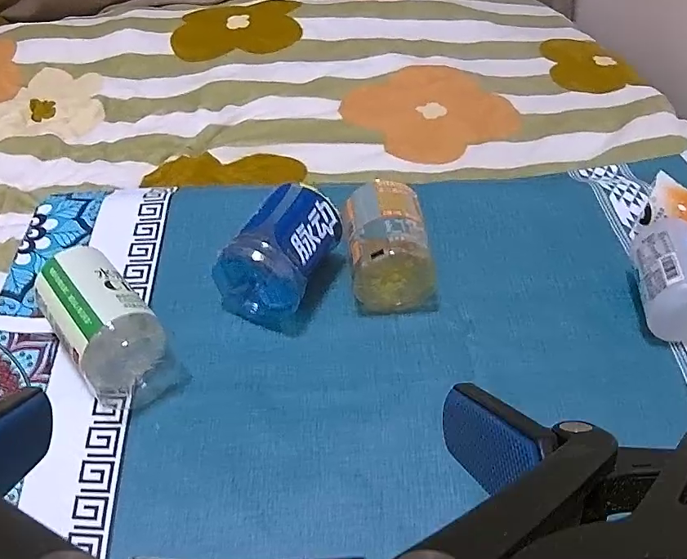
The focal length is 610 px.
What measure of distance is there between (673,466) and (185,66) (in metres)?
1.111

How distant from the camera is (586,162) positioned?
84.3cm

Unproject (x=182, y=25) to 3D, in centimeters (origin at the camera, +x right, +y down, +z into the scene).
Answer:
(-31.8, -52.1, 114.3)

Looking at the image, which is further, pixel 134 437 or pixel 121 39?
pixel 121 39

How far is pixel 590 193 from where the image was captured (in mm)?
533

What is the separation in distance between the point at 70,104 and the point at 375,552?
0.973m

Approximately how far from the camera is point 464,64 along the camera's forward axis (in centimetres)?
105.4

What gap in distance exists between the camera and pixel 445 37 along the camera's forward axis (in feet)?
3.691

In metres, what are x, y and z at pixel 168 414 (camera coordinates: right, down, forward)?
(-0.110, 0.087, 0.372)

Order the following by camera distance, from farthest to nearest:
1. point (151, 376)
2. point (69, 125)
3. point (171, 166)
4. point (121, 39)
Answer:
point (121, 39) > point (69, 125) > point (171, 166) > point (151, 376)

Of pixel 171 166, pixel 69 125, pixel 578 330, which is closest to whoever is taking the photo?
pixel 578 330

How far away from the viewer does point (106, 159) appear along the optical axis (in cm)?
87.8

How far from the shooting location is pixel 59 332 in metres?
0.363

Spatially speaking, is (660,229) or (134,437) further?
(660,229)

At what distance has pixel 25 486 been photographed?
326 millimetres

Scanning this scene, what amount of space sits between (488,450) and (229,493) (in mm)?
249

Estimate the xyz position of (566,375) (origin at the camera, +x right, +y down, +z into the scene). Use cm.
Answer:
(15.5, 6.6, 39.8)

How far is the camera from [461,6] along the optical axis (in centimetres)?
121.0

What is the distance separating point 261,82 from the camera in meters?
1.003

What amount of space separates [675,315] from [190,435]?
0.342 m

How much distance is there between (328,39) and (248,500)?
0.956 metres

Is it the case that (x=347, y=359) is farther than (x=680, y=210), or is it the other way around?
(x=680, y=210)

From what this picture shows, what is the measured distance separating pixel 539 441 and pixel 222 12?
4.080 feet
